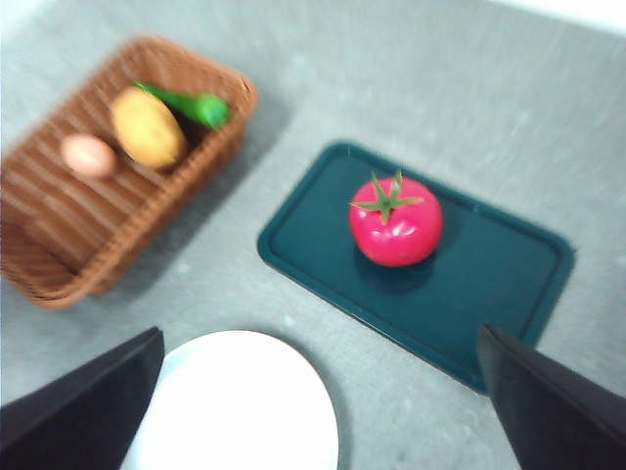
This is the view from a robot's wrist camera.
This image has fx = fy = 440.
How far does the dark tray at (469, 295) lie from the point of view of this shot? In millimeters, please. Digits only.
394
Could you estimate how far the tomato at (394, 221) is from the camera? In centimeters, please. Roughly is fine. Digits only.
36
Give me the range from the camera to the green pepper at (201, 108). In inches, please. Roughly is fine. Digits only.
17
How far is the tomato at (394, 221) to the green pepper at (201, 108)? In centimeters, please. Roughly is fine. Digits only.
22
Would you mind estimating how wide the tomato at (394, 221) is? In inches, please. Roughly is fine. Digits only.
3
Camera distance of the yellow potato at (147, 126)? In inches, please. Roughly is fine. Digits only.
18
